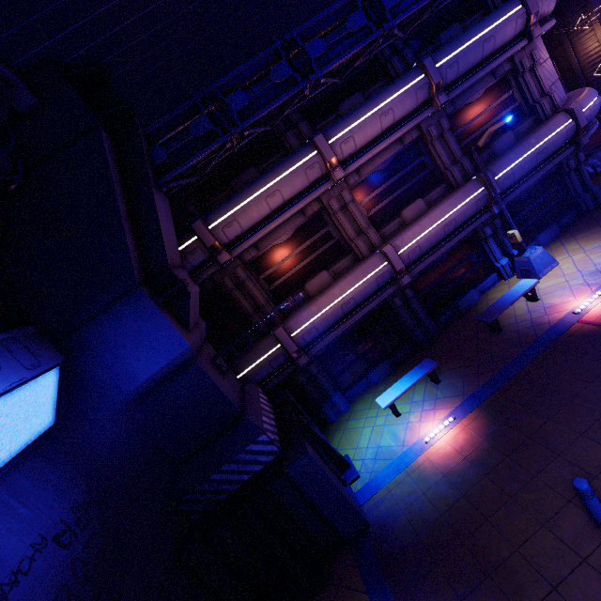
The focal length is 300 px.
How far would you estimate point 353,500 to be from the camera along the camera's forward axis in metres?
8.09

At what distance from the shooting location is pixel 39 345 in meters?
6.05

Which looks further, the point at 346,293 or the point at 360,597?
the point at 346,293

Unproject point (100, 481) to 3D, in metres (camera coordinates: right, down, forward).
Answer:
(-4.39, 3.96, 6.58)

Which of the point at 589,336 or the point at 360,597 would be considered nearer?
the point at 360,597

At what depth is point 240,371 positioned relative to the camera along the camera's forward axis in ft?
35.3

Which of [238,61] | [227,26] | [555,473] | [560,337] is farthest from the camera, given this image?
[238,61]

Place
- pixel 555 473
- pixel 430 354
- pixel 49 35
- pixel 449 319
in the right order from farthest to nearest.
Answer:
pixel 449 319
pixel 430 354
pixel 555 473
pixel 49 35

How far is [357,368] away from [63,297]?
10421 millimetres

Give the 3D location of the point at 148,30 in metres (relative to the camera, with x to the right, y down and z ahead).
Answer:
(-3.42, -6.10, 6.79)

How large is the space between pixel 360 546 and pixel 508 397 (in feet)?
18.4

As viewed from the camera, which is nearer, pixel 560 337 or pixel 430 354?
pixel 560 337

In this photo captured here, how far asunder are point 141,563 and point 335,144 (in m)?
12.5

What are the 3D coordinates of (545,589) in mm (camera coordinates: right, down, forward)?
(4121, 4865, 5062)

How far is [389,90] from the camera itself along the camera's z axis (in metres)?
10.7

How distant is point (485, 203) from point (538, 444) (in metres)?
9.04

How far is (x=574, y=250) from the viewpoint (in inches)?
479

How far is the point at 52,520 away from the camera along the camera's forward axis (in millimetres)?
5238

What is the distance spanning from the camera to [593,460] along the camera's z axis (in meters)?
6.11

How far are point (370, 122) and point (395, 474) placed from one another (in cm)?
1146

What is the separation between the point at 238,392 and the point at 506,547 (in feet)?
22.5

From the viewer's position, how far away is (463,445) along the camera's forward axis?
8.09m

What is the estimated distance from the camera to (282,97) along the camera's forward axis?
7.72 metres
